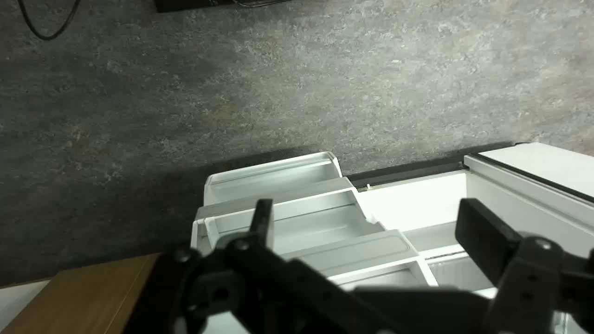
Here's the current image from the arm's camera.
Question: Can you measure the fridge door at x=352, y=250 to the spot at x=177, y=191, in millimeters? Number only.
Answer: 1001

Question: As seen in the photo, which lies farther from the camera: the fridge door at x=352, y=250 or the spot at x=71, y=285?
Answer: spot at x=71, y=285

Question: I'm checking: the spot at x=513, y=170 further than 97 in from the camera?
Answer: no

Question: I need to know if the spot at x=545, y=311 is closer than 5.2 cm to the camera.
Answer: no

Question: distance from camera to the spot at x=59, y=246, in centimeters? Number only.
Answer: 133

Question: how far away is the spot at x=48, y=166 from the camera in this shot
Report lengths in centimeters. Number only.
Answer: 125

